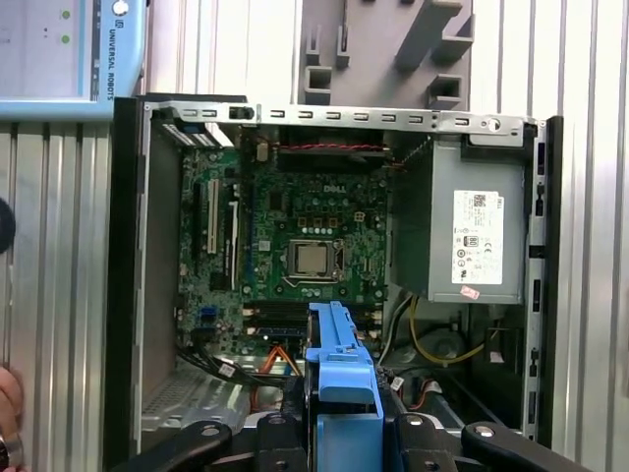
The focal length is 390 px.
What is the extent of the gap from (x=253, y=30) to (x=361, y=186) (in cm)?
23.3

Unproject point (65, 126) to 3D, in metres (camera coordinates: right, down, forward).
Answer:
(-0.302, -0.141, 0.471)

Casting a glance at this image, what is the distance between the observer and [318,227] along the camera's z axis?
0.455 meters

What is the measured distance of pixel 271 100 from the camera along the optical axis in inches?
18.65

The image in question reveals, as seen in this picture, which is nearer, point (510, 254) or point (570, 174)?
point (510, 254)

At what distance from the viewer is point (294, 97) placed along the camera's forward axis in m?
0.474

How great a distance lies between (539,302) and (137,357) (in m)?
0.326

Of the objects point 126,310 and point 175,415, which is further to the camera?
point 175,415

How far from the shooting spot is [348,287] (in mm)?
463

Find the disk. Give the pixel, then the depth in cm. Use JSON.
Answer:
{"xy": [341, 359], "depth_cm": 14.9}

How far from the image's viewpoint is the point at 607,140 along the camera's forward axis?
1.594ft

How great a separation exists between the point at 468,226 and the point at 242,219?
0.713ft

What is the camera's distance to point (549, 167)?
0.313 m

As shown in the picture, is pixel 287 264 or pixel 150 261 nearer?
pixel 150 261

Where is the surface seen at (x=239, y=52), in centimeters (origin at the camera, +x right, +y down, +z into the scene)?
(-9.0, -23.1, 47.3)

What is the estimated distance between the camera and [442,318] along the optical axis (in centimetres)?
47.5

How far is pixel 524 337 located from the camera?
0.318m

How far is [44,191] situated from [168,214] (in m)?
0.193
